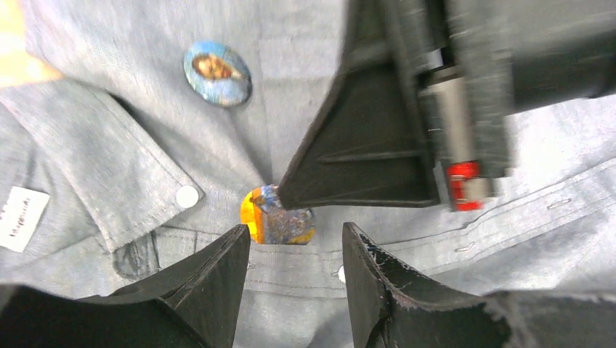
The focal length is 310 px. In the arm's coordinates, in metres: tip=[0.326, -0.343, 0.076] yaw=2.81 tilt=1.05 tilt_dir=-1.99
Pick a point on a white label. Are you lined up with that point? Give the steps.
White label: pixel (26, 203)
Spot straight below the gripper: (290, 232)
Gap right in the image ≈ -0.143 m
Gap up in the image ≈ 0.014 m
Image right, in the arm's axes = (cos(yaw), sin(yaw)) = (cos(2.81), sin(2.81)) = (-0.946, 0.326)
Image up, in the arm's axes = (-sin(yaw), cos(yaw)) = (-0.326, -0.946)
Move = gap right × image right + gap up × image up = -0.143 × (-0.946, 0.326) + 0.014 × (-0.326, -0.946) = (0.131, -0.060) m
Target = tip + move = (0.326, -0.343) + (0.131, -0.060) = (0.457, -0.403) m
Length of the move = √(0.131² + (-0.060)²) = 0.144 m
Lined up (within 0.02 m)? 0.144 ≥ 0.02, so no
